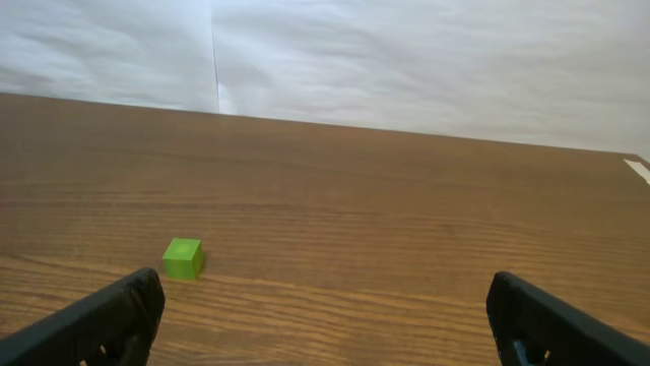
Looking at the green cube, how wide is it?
about 3.4 cm

